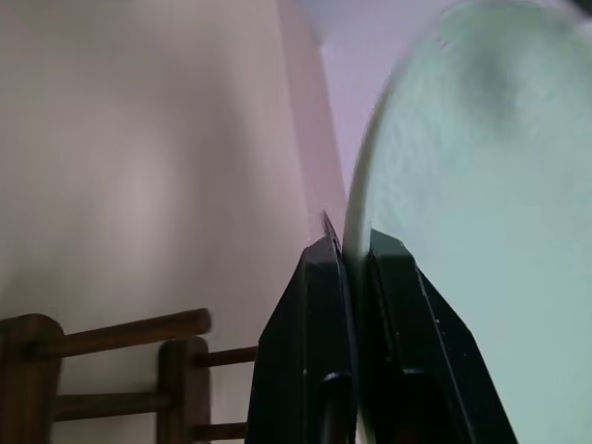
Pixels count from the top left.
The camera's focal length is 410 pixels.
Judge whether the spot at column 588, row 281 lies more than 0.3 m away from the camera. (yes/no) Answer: no
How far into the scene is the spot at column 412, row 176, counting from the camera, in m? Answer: ~0.122 m
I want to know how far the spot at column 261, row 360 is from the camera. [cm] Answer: ~6.3 cm
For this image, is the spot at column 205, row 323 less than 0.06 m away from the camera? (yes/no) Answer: no
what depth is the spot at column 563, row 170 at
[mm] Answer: ~166 mm
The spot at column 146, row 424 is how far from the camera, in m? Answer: ~0.218 m
